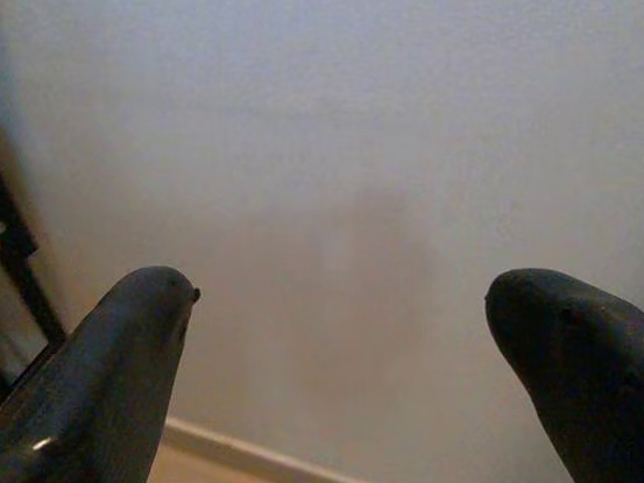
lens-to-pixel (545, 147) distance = 319 mm
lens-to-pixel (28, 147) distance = 468 mm
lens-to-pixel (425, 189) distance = 363 mm
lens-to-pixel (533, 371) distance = 88 mm
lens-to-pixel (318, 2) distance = 305 mm
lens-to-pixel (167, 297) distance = 88 mm
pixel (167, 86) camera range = 375 mm
